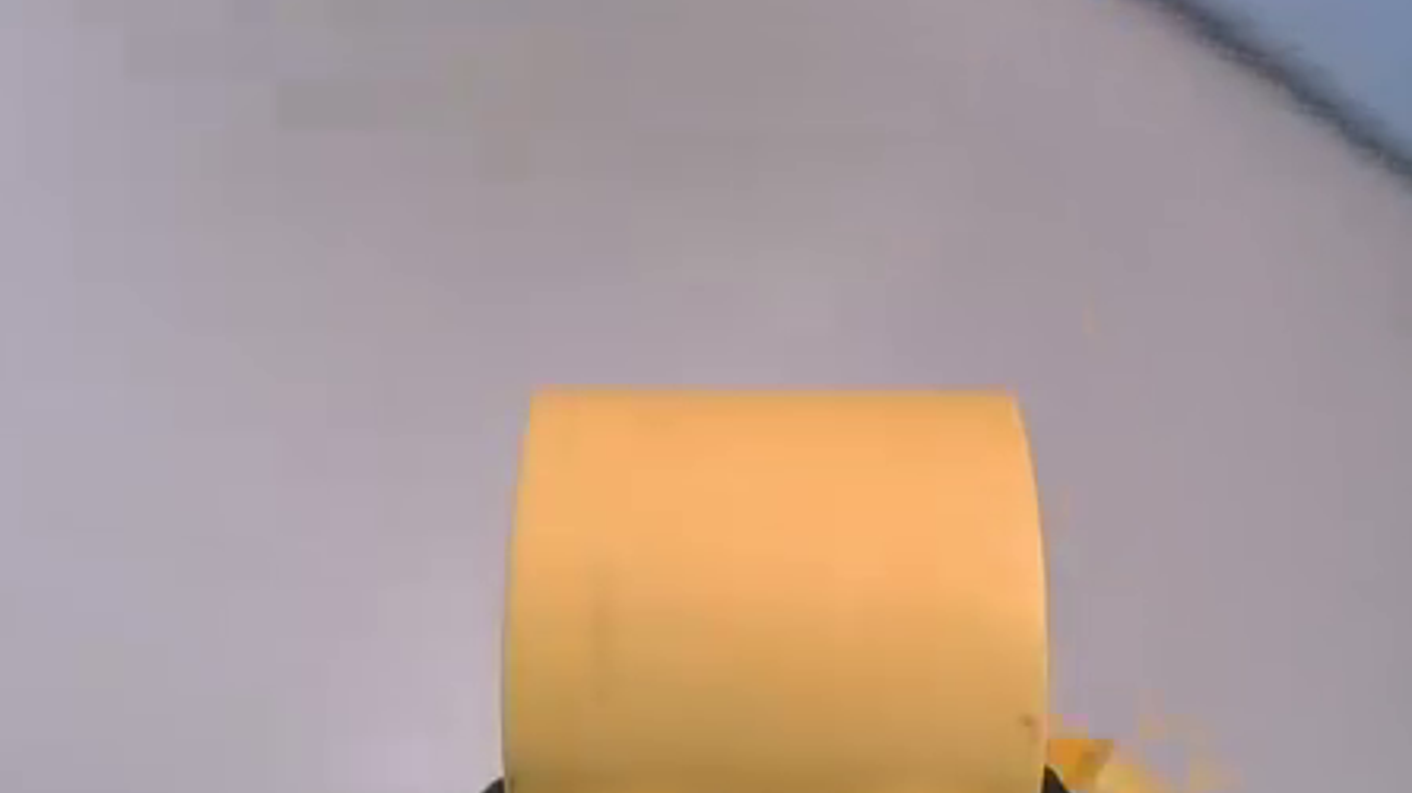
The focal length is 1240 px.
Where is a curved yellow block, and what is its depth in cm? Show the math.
Pixel: (778, 651)
Edge pixels: (506, 769), (1042, 769)
Size in pixels = 1042 - 506 = 536 px
True size ≈ 3.4 cm
Depth = focal length · true size / size in pixels = 1240 · 3.4 / 536 = 7.9 cm
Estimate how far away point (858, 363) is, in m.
0.339
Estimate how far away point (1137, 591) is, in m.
0.337
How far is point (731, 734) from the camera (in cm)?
7.6
